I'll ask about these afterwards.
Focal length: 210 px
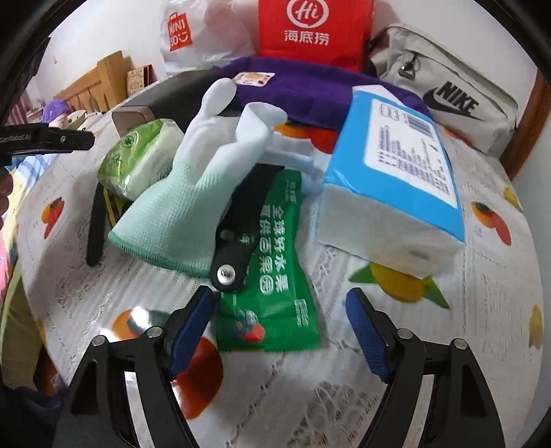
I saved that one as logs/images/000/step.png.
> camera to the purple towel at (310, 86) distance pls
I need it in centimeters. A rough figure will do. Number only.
29
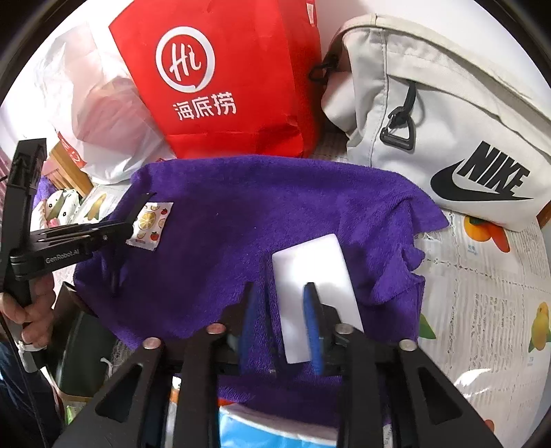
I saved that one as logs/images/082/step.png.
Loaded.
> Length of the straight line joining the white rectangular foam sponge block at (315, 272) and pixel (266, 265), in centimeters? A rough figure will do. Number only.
6
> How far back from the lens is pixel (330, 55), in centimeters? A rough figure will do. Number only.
17
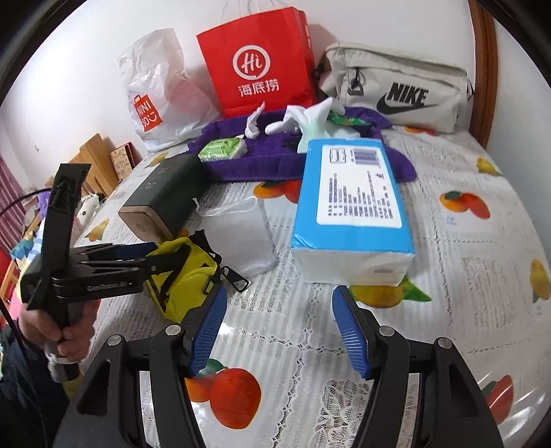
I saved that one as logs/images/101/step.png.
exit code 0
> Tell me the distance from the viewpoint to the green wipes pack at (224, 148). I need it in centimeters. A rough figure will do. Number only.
32
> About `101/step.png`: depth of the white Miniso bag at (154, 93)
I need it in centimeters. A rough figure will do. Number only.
34
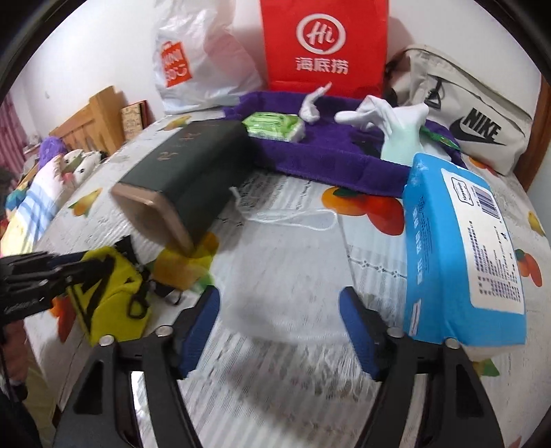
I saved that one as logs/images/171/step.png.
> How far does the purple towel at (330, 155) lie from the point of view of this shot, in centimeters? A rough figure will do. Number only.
18
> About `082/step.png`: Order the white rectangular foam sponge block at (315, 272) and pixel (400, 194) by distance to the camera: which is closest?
white rectangular foam sponge block at (315, 272)
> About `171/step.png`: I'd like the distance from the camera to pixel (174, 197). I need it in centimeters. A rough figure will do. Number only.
13
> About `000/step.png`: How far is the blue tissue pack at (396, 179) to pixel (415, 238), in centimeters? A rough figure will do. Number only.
3
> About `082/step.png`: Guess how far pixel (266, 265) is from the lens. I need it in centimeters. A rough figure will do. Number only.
18
